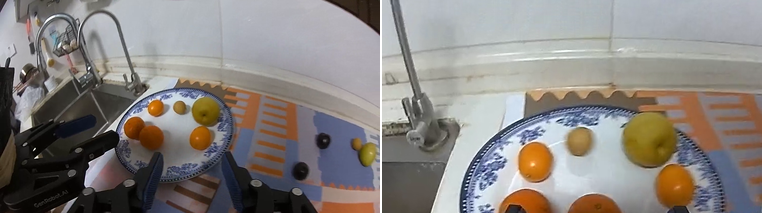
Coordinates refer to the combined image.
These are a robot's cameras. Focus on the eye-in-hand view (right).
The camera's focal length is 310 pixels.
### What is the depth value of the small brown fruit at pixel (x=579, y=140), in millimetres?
about 285 millimetres

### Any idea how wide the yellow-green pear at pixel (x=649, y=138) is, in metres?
about 0.050 metres

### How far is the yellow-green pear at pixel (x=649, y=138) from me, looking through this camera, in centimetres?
about 26.3 centimetres

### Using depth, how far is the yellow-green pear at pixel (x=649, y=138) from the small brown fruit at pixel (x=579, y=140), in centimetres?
about 6.5 centimetres

